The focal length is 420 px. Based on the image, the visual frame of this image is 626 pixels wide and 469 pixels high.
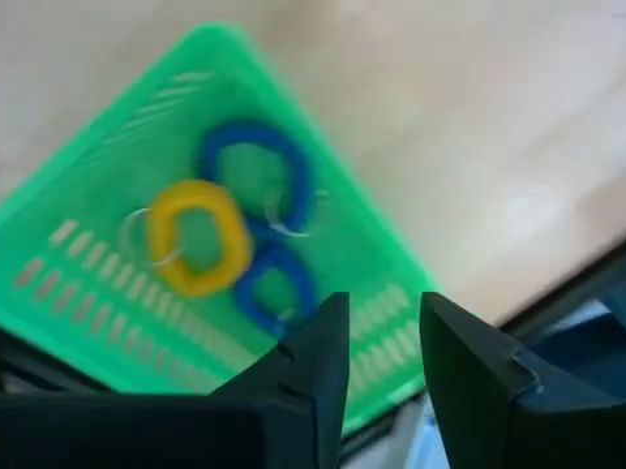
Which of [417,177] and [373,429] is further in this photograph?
[373,429]

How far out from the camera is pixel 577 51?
0.571 ft

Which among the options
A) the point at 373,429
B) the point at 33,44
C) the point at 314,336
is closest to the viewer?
the point at 314,336

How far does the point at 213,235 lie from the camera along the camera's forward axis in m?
0.19

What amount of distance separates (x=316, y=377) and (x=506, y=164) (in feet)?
0.56

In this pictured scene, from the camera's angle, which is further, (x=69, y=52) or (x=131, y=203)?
(x=131, y=203)

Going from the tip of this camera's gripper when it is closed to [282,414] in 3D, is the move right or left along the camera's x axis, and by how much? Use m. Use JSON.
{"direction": "left", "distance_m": 0.021}

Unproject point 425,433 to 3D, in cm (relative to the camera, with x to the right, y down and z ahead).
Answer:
(7.1, 12.5, 25.8)

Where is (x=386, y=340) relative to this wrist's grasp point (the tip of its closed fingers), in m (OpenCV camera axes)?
(0.016, 0.030, 0.087)

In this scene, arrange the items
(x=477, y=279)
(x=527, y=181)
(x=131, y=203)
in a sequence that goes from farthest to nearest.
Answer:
(x=477, y=279) → (x=527, y=181) → (x=131, y=203)

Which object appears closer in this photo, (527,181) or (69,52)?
(69,52)

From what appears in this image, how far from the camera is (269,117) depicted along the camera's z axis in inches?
6.67

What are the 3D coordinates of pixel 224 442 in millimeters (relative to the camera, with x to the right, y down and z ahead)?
(-7, 17, 36)

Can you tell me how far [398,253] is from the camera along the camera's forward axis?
0.482ft

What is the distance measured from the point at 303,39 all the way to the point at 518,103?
99 millimetres

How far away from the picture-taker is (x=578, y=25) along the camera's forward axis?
6.64 inches

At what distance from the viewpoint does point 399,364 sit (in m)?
0.18

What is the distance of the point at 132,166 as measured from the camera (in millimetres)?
173

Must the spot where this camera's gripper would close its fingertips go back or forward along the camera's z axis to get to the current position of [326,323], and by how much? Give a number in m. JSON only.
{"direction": "back", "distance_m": 0.024}

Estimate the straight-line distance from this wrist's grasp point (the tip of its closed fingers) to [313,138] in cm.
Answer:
5.2

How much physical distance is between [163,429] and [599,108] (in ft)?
0.74

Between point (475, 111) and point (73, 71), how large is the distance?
0.16 meters

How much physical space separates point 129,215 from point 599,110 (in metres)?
0.22

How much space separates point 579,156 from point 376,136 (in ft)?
0.35

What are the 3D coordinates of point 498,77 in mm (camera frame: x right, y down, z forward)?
(80, -67, 175)

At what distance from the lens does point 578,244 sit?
0.23 meters

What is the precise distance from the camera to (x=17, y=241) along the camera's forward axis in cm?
14.5
